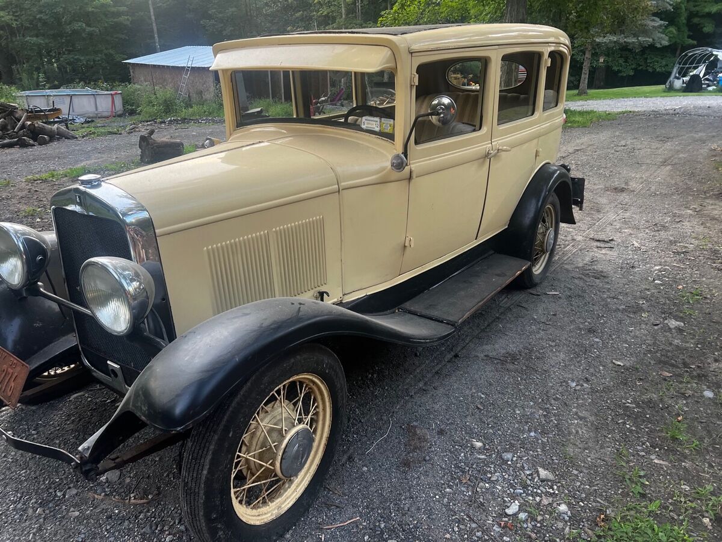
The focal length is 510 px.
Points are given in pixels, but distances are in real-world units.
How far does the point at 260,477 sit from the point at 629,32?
93.5 ft

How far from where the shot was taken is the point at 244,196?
240 cm

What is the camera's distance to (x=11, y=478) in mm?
2566

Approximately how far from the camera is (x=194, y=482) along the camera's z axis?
1915mm

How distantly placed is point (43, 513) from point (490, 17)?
15.6 m

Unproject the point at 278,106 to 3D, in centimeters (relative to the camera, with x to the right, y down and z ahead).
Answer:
(-56, -111, 344)

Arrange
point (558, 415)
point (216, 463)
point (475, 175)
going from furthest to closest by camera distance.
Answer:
1. point (475, 175)
2. point (558, 415)
3. point (216, 463)

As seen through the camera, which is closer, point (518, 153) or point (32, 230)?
point (32, 230)

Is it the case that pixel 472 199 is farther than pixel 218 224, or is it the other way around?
pixel 472 199

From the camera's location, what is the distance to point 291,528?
7.51ft

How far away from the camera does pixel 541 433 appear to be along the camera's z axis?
284 centimetres

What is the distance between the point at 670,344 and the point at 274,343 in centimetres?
311

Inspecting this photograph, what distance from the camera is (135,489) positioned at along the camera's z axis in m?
2.50

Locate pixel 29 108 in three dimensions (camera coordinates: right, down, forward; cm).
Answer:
(-1061, -521, 1627)

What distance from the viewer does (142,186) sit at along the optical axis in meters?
2.28

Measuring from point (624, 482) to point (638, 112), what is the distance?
15862 millimetres

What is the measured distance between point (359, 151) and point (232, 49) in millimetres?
1174

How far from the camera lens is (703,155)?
367 inches

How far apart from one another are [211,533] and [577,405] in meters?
2.20

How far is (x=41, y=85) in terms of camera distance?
29.4 metres

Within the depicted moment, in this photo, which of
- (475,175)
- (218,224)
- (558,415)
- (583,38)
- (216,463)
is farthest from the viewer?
(583,38)

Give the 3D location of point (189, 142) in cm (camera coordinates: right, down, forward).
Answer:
(-416, -312, 1234)

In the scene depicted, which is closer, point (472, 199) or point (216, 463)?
point (216, 463)
